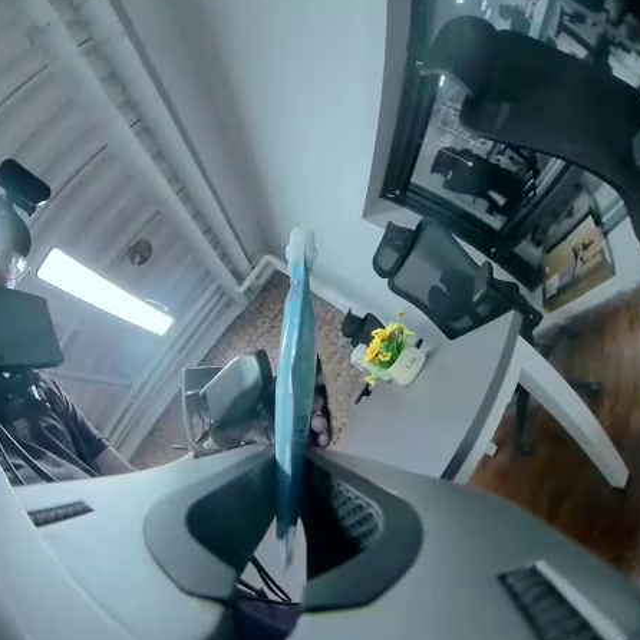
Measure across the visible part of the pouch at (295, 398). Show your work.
Physical size ≈ 1.5 cm
Edge pixels: (276, 397), (313, 399)
Size in pixels = sqrt((313 - 276)^2 + (399 - 397)^2) = 37 px
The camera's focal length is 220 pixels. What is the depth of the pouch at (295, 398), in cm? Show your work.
Depth = focal length * physical size / size in pixels = 220 * 1.5 / 37 = 8.9 cm
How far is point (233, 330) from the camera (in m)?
2.590
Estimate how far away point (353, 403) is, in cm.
215.8
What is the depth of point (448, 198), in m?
1.126
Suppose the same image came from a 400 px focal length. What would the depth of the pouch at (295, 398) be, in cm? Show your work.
Depth = focal length * physical size / size in pixels = 400 * 1.5 / 37 = 16.2 cm
